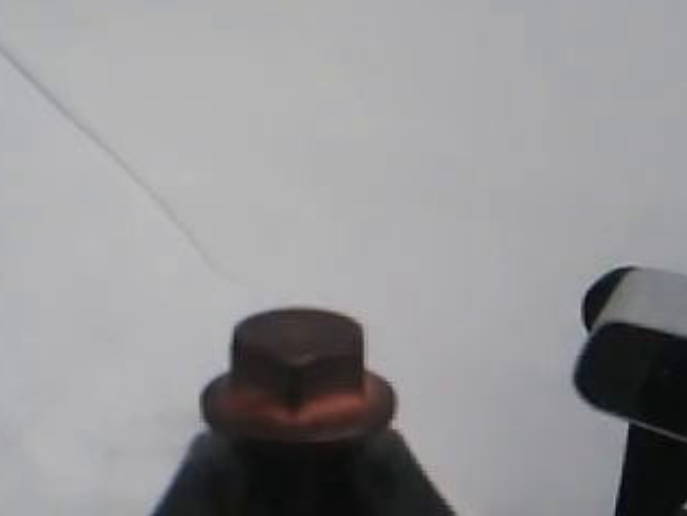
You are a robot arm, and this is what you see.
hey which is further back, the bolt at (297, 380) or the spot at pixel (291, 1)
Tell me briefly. I think the spot at pixel (291, 1).
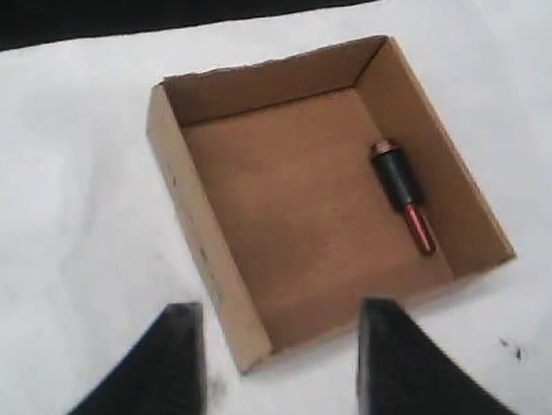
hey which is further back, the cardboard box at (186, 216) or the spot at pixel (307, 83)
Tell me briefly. I think the spot at pixel (307, 83).
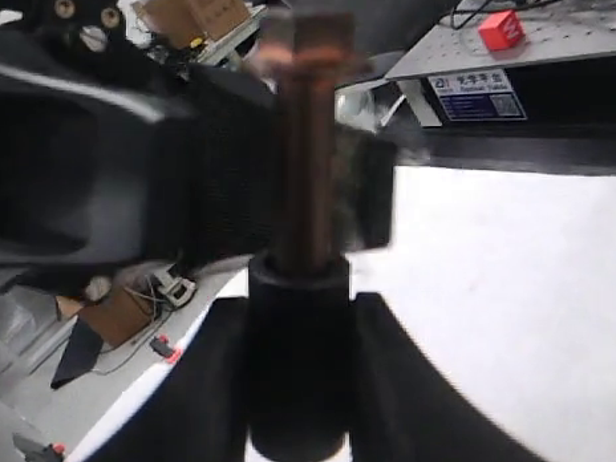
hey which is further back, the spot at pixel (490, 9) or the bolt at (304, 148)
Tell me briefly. I think the spot at pixel (490, 9).
